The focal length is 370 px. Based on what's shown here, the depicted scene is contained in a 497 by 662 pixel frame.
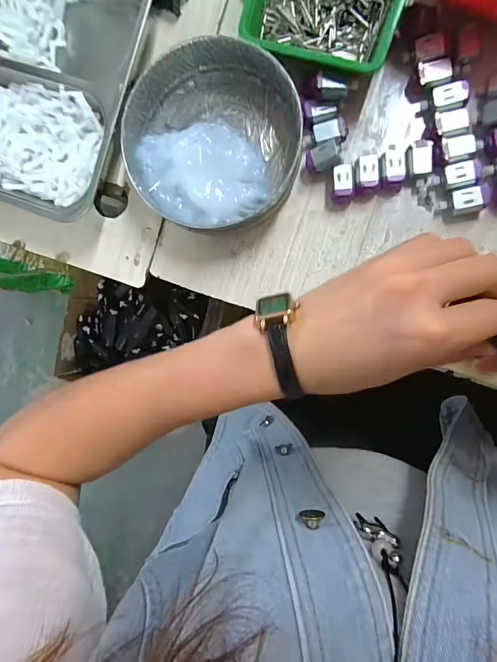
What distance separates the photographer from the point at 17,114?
32.7 centimetres

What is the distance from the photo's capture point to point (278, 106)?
1.035 feet

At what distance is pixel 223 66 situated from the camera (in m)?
0.307

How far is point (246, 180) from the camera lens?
1.029 feet

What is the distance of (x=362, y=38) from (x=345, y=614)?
1.230 ft

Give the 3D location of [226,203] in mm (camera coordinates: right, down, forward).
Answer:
(-19, -107, 315)

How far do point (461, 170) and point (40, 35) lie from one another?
1.229 ft

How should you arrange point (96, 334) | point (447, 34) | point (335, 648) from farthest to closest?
1. point (96, 334)
2. point (447, 34)
3. point (335, 648)

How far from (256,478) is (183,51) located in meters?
0.348

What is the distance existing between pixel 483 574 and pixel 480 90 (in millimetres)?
329

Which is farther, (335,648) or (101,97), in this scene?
(101,97)

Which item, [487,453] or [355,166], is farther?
[487,453]

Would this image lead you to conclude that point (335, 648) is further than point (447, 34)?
No

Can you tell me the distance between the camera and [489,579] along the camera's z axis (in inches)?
7.81

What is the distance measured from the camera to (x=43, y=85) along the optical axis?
1.038 feet

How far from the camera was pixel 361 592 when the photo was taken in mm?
191

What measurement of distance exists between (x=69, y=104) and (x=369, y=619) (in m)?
0.411

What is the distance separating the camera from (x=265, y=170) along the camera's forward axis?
1.032ft

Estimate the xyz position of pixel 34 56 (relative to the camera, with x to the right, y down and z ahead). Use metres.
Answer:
(-0.191, -0.245, 0.334)

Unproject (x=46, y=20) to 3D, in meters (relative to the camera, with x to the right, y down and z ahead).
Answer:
(-0.177, -0.272, 0.328)

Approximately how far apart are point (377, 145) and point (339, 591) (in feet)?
1.014

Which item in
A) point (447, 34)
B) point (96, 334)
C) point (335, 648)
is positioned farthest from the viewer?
point (96, 334)

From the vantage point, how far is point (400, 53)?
11.57 inches
